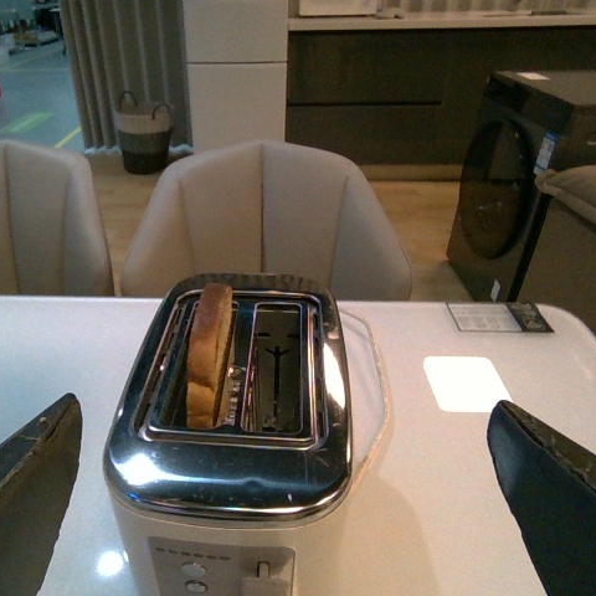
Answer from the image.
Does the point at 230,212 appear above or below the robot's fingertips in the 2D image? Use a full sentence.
The point at 230,212 appears above the robot's fingertips in the 2D image.

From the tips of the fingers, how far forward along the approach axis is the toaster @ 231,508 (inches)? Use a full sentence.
Only counting the approach direction, the toaster @ 231,508 is forward of the fingertip plane by 3.6 inches.

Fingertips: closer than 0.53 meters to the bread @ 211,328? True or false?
true

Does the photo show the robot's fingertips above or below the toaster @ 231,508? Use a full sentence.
In the photo, the robot's fingertips are above the toaster @ 231,508.

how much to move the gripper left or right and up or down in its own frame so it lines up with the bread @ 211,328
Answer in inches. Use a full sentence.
Move the gripper 1.1 inches to the left and 4.0 inches down.

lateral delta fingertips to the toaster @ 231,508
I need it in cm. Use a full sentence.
Compared with the fingertips, the toaster @ 231,508 sits off to the side by 1.4 centimeters to the left.

